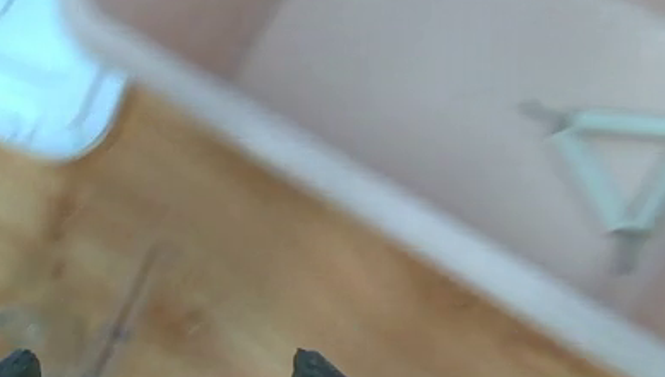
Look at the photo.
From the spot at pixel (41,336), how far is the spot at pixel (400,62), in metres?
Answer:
0.238
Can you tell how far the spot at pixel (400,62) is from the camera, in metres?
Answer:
0.405
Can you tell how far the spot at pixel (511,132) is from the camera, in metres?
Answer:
0.396
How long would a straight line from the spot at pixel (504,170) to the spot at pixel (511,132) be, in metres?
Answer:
0.020
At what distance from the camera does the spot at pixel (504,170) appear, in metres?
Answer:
0.392
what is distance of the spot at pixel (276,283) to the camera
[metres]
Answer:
0.378
